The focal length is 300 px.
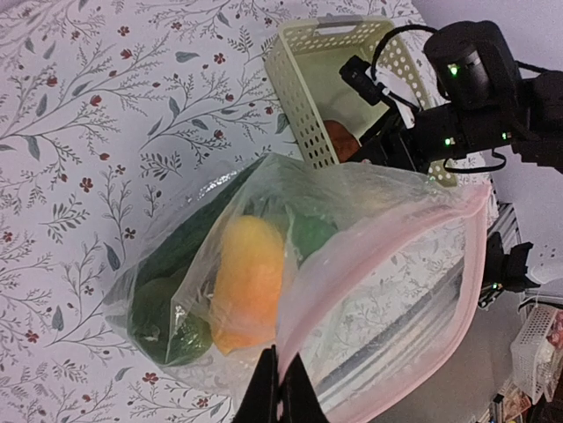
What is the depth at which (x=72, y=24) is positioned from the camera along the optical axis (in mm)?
293

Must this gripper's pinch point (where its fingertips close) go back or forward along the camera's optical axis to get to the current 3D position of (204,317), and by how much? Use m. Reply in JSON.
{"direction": "forward", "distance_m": 0.118}

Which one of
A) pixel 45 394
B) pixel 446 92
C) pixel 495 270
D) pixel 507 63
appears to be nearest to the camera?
pixel 507 63

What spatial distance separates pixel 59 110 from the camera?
0.290m

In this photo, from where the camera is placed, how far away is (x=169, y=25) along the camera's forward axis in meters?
0.343

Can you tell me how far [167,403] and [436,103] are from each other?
0.683m

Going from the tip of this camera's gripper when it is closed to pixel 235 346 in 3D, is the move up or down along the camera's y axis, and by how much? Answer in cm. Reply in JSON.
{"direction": "down", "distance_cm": 5.3}

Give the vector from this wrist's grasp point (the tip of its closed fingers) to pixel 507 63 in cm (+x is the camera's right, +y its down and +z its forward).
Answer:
(17.7, -16.4, 7.4)

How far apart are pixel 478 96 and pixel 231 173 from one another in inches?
11.11

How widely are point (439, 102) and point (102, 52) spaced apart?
0.595 metres

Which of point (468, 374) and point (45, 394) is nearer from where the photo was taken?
point (45, 394)

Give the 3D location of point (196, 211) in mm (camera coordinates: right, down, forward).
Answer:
(-95, 5, 338)

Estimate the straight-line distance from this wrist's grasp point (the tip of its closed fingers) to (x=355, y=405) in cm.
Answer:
8.5

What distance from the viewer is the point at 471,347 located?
52.9cm

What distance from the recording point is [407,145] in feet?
0.889

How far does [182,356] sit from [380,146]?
255mm

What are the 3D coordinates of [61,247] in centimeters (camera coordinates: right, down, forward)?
(-25.5, 4.6, 28.6)

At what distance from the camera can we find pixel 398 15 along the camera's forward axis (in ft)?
1.651

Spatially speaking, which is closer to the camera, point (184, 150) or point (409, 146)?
point (409, 146)

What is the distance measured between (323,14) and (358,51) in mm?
88

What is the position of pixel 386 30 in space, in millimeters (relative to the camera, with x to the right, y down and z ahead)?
(168, -276, 392)

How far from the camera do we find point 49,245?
0.281m

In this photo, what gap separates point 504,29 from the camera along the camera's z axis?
42.6cm

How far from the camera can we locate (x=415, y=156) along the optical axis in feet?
0.910

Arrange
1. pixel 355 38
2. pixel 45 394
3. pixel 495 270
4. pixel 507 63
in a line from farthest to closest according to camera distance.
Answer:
pixel 495 270 → pixel 355 38 → pixel 45 394 → pixel 507 63

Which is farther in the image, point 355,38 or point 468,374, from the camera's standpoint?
point 468,374

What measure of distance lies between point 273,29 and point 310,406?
461mm
